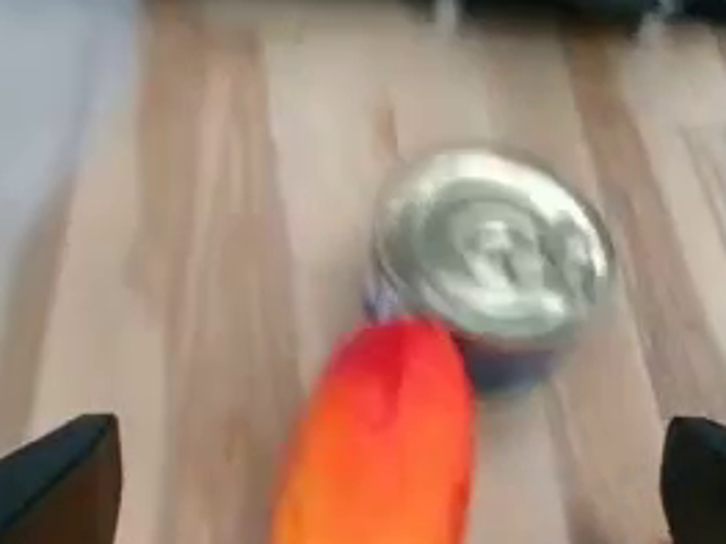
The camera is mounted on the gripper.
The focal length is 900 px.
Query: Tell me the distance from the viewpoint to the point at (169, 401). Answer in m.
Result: Approximately 0.304 m.
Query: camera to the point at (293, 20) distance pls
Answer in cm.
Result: Approximately 44.3 cm.
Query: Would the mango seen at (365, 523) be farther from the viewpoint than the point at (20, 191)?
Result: Nope.
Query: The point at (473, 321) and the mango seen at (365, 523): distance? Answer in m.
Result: Approximately 0.086 m.
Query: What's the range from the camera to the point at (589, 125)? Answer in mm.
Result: Approximately 428 mm.
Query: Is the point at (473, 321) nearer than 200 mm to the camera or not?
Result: Nope.
